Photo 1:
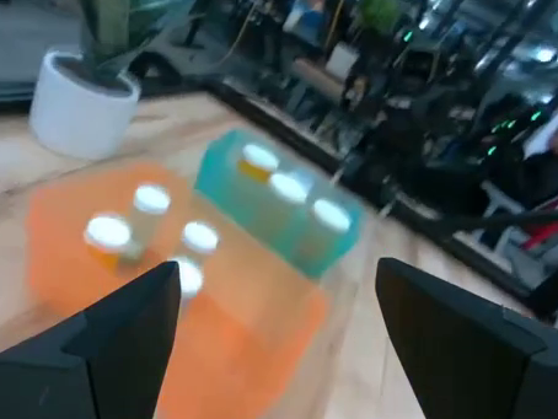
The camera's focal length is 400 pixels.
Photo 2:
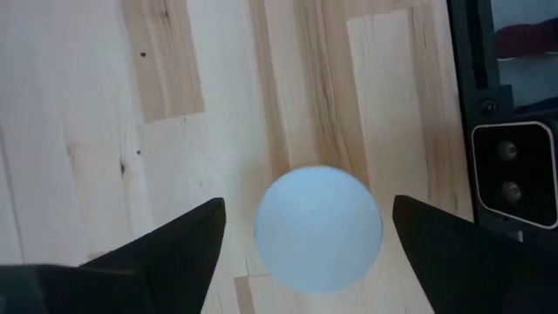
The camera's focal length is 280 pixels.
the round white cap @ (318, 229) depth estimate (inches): 4
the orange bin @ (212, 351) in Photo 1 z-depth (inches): 12
